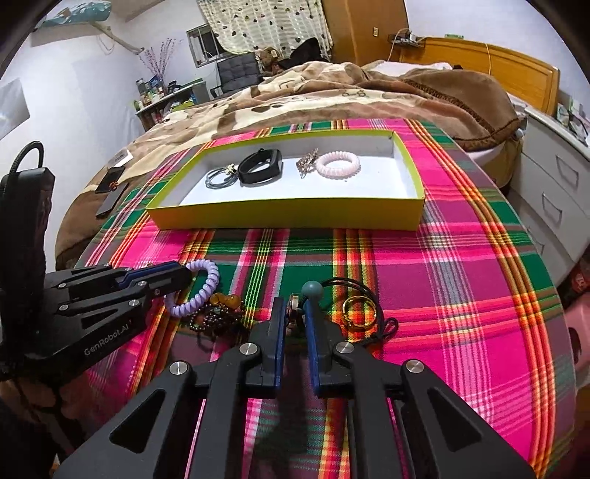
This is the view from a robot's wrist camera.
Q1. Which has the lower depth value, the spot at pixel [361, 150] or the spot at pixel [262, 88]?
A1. spot at pixel [361, 150]

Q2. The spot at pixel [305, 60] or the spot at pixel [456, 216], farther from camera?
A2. spot at pixel [305, 60]

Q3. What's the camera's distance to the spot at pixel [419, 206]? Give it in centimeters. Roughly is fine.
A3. 15

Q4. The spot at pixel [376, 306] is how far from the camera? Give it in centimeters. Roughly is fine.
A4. 13

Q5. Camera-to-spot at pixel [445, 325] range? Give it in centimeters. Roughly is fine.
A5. 11

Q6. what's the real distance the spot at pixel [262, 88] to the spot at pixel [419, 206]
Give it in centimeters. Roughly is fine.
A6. 129

